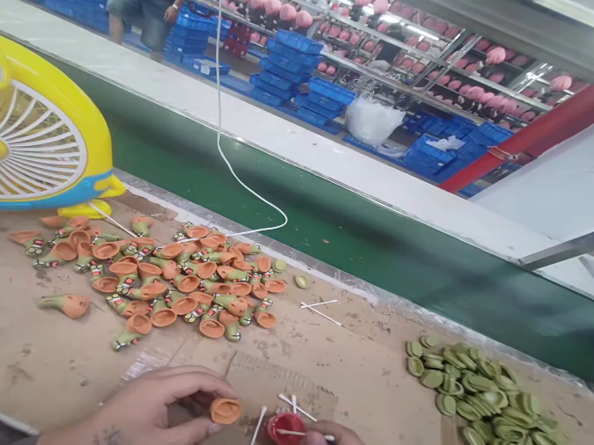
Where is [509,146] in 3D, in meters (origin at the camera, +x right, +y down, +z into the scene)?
(1.114, -0.532, 1.815)

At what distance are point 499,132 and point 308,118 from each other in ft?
6.58

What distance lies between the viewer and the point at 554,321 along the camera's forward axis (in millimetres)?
797

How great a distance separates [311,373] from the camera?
0.36m

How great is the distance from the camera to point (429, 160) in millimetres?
3786

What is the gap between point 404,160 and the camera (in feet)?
12.61

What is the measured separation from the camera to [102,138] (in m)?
0.31

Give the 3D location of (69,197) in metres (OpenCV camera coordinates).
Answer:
(-0.312, -0.046, 0.327)

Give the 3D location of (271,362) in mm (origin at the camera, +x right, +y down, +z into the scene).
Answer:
(-35, 244, 344)

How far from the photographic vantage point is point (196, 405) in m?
0.25

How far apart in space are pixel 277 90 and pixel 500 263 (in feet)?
10.58

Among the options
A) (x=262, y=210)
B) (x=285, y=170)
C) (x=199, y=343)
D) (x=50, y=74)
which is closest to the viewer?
(x=50, y=74)

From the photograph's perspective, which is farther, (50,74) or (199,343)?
(199,343)

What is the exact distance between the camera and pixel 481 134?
3.75m

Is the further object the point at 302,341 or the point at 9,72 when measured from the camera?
the point at 302,341

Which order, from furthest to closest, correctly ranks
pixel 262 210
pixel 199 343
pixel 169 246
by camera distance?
1. pixel 262 210
2. pixel 169 246
3. pixel 199 343

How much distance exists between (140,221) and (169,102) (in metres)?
0.68

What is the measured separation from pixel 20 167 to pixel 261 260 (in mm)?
359

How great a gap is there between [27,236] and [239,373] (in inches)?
14.19

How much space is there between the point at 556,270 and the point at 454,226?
1.279 feet

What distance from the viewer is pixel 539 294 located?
0.87 m

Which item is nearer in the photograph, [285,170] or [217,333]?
[217,333]

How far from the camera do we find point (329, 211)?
72.2 cm
